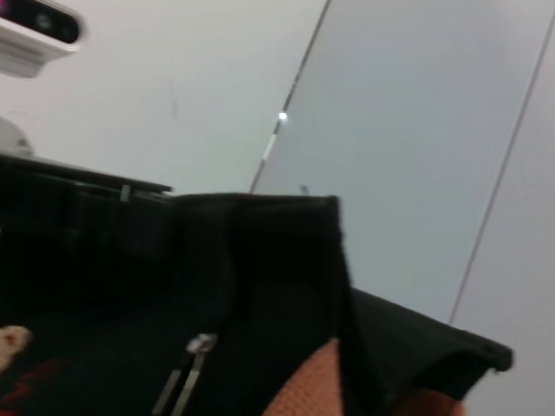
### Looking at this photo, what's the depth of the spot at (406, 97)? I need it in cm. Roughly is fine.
71cm.

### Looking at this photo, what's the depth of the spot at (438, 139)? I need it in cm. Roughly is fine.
65cm.

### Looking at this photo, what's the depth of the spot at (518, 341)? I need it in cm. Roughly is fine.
51cm.

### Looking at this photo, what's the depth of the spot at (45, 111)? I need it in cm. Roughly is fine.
70cm.

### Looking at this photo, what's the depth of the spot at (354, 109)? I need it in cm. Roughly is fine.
77cm.

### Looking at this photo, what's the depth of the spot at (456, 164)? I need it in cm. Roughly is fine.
62cm.

